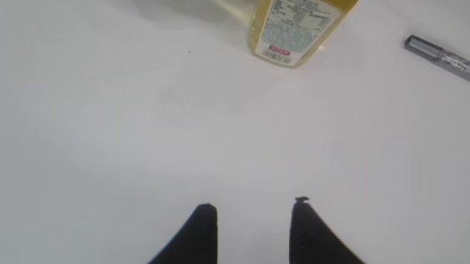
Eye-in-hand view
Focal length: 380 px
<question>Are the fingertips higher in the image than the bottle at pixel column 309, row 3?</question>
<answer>no</answer>
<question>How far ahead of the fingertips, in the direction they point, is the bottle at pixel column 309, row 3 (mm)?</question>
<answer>140 millimetres</answer>
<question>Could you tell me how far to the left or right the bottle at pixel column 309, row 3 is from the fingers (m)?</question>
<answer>right: 0.033 metres</answer>
